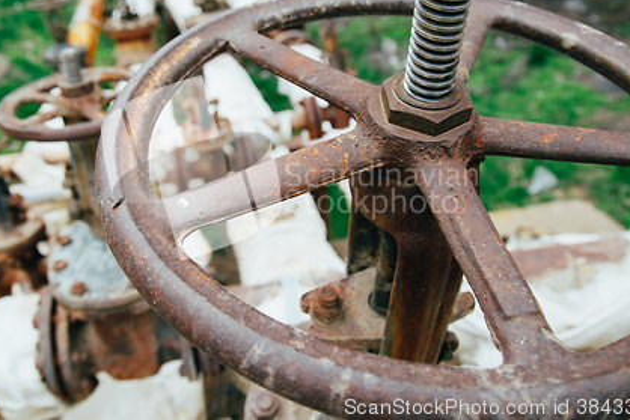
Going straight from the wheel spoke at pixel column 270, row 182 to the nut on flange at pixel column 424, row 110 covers 11.3 centimetres.
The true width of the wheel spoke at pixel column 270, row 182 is 3.0 centimetres.
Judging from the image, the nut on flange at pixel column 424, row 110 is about 6.0 centimetres long.
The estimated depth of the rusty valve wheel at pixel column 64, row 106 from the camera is 80.5 centimetres.
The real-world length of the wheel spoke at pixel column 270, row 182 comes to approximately 14.5 centimetres.
